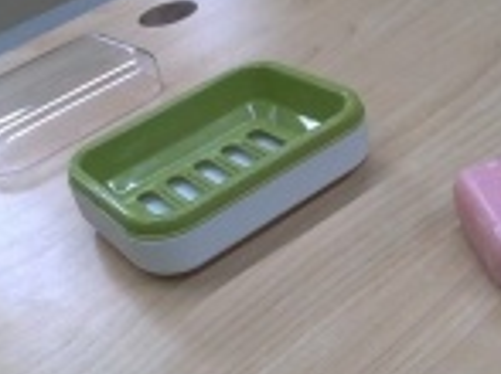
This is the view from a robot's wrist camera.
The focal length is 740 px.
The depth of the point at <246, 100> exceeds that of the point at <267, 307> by 0.103 m.
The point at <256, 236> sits 0.342 m from the camera.
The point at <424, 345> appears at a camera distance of 0.276 m.
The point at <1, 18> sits 1.548 m from the camera.
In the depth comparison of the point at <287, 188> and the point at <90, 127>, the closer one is the point at <287, 188>.
